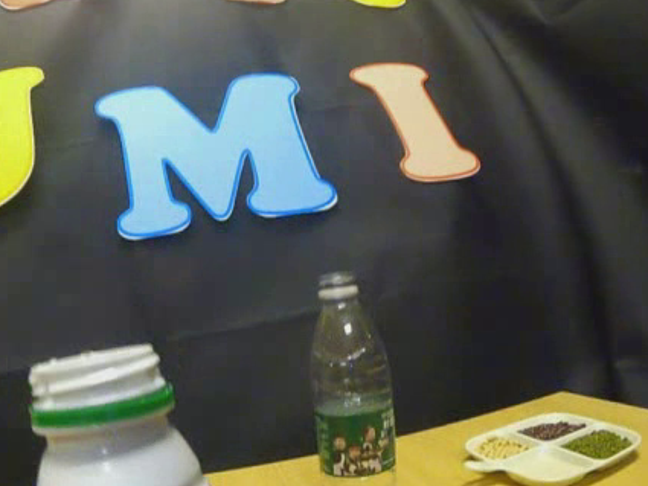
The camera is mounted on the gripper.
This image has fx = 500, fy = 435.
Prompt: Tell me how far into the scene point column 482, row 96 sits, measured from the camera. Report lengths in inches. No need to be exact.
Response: About 41 inches.

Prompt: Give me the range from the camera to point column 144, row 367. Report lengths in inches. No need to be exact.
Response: About 4 inches.

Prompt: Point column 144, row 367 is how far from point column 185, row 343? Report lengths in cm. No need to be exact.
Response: About 58 centimeters.

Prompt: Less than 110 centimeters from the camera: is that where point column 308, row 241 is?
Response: Yes.

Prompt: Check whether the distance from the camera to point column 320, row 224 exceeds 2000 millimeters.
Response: No.

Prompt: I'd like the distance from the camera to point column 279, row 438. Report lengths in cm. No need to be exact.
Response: About 66 centimeters.

